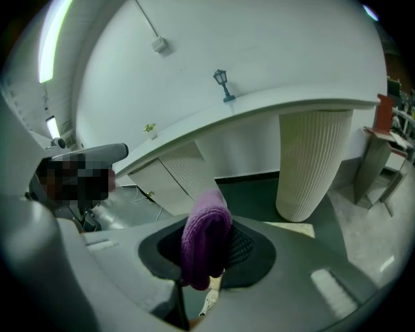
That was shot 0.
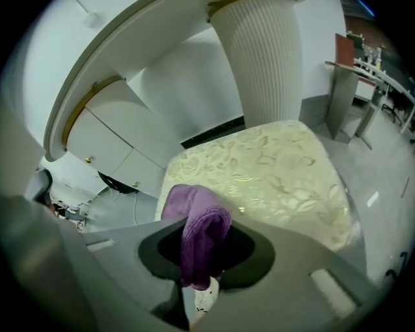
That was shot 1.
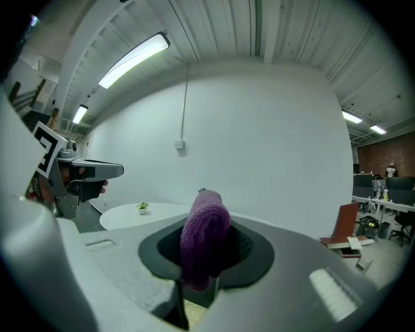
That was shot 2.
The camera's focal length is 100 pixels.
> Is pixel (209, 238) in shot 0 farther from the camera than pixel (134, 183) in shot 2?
no
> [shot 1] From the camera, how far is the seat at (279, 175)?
roughly 0.117 m
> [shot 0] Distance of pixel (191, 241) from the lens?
roughly 0.069 m
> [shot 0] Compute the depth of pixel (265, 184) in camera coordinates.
roughly 0.828 m
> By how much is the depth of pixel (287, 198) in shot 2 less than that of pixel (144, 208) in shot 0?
0.594 m
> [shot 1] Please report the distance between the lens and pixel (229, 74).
roughly 0.484 m
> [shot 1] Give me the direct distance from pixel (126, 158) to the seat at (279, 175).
roughly 0.443 m
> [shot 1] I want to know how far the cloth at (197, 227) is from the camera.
roughly 0.074 m
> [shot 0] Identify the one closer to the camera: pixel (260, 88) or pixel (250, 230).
pixel (250, 230)
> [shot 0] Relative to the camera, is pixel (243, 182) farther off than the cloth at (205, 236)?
yes
